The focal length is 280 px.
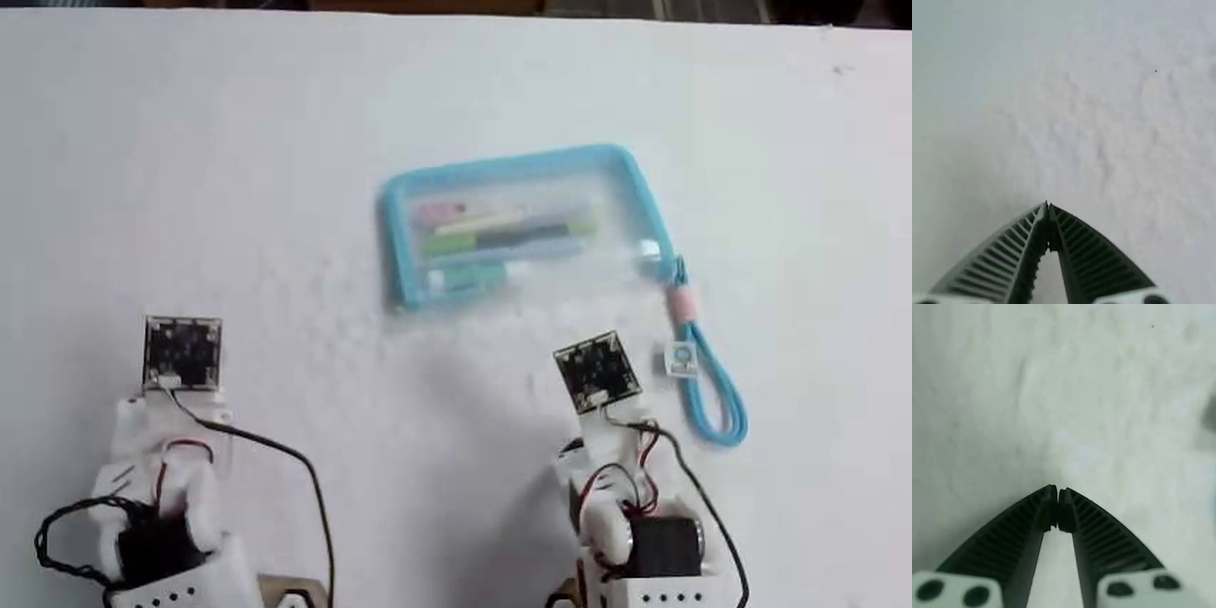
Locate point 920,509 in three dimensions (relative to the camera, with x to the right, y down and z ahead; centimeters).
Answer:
(-6.5, 2.4, 13.3)

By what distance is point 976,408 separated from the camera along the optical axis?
0.139 metres

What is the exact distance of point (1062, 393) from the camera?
0.145 metres

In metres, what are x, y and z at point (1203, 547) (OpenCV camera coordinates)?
(0.072, 0.047, 0.145)

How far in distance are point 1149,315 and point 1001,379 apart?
8.9 cm

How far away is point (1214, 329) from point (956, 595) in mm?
178

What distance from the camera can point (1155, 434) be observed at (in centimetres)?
14.9

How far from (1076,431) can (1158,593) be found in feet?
0.293

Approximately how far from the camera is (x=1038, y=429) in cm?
14.2

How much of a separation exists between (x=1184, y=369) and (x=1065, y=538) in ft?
0.362

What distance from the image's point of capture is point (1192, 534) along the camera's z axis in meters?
0.145

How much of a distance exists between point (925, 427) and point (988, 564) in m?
0.080

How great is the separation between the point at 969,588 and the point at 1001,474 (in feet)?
0.231

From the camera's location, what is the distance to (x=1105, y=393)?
148mm

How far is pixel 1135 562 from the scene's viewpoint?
85mm

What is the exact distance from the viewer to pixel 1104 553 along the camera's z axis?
90 mm

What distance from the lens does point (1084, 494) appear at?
0.142 metres

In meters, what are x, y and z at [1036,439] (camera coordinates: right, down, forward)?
(-0.014, -0.008, 0.142)
